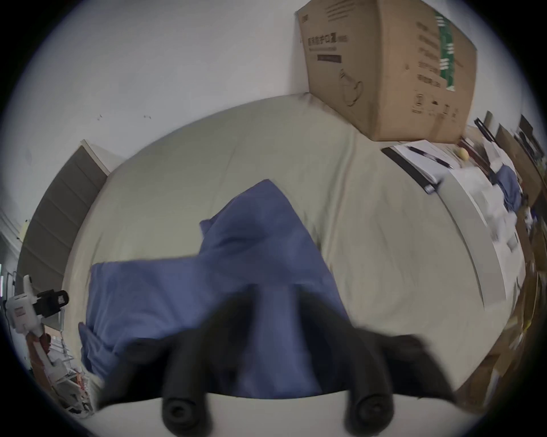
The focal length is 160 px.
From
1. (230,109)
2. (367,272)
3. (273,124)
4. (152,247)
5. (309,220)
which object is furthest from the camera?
(230,109)

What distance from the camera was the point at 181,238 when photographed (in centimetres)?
27.6

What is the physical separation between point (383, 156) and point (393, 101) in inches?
6.10

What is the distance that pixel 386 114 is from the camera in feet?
0.950

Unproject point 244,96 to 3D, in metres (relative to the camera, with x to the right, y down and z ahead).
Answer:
(-0.153, -0.643, 0.689)

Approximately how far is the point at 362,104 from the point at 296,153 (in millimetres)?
261

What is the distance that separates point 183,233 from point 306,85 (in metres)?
0.922

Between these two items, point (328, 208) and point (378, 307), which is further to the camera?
point (328, 208)

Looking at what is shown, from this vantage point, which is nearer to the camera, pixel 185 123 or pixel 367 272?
pixel 367 272

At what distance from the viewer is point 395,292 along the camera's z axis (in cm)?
16.4

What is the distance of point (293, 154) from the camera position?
1.169ft

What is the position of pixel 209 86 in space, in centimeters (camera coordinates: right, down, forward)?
(-32.6, -67.9, 60.7)

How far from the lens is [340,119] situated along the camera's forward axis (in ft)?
1.450

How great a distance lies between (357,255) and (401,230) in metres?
0.096

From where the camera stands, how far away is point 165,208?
33.6cm

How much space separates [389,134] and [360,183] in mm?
237

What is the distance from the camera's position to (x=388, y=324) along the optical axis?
14.5 cm

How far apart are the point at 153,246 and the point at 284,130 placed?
0.458m

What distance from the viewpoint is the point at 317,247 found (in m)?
0.221

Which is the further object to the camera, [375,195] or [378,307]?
[375,195]

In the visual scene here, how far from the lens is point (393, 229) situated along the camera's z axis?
215 mm

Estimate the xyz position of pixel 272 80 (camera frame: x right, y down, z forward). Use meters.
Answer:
(-0.003, -0.717, 0.641)

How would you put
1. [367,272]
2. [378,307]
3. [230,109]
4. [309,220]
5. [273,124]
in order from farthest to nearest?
[230,109]
[273,124]
[309,220]
[367,272]
[378,307]
